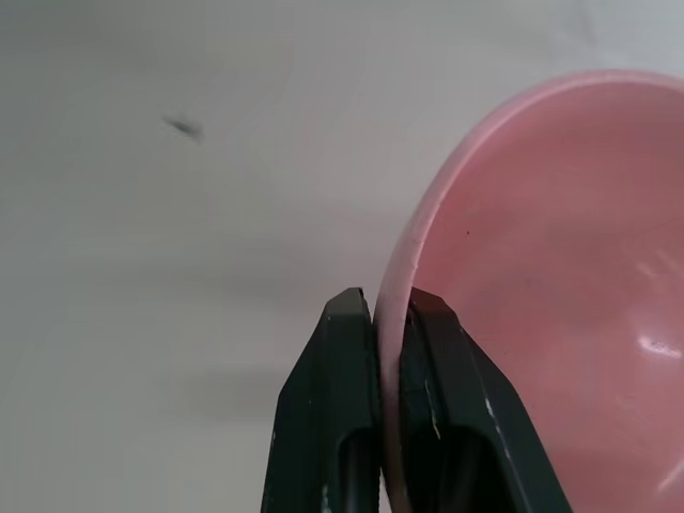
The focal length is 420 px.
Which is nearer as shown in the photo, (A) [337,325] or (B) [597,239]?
(A) [337,325]

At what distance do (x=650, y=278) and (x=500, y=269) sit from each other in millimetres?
54

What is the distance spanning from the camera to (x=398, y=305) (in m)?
0.072

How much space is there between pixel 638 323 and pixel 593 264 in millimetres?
28

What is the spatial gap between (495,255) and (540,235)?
16 mm

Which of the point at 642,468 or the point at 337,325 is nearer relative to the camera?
the point at 337,325

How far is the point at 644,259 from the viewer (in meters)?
0.135

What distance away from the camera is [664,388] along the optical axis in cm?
14.2

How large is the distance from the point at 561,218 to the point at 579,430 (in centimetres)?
6.9

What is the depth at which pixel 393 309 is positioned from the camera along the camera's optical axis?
0.072 m

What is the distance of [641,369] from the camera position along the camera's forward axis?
14.2 cm

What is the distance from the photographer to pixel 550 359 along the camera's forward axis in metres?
0.130

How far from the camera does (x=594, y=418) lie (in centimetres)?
13.7

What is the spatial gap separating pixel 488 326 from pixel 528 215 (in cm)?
3.4

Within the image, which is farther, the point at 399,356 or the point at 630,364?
the point at 630,364

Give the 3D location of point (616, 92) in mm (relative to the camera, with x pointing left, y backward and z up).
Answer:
(-57, -86, 34)

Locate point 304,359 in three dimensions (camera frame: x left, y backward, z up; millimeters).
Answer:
(6, -69, -17)

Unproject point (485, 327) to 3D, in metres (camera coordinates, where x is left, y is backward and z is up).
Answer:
(-0.043, -0.124, -0.021)

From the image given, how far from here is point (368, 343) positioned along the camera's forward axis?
0.066m

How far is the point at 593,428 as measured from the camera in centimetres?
13.6
